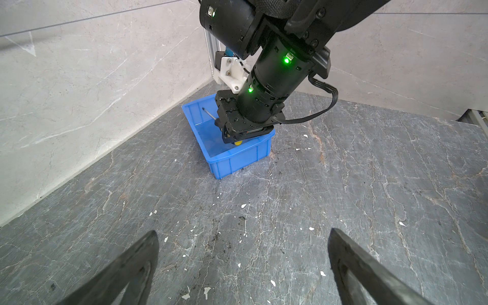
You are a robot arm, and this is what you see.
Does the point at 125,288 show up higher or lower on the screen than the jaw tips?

In the photo, the point at 125,288 appears lower than the jaw tips.

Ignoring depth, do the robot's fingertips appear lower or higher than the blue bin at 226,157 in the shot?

The robot's fingertips are lower in the shot.

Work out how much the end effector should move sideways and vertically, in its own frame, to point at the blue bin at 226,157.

Move 2.6 centimetres left and 5.5 centimetres down.

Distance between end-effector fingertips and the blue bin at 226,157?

About 19.8 centimetres from the blue bin at 226,157.

